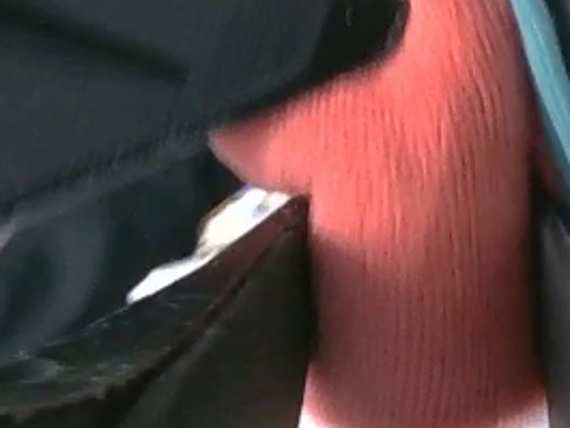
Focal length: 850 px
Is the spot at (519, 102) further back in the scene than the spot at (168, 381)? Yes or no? Yes
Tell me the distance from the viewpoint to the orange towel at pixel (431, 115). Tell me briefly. About 0.119 m from the camera.
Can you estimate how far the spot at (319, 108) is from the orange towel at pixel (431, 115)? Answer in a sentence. My estimate is 0.017 m.
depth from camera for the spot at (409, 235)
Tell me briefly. Roughly 0.124 m.
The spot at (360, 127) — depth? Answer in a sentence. The camera is 0.124 m from the spot at (360, 127).
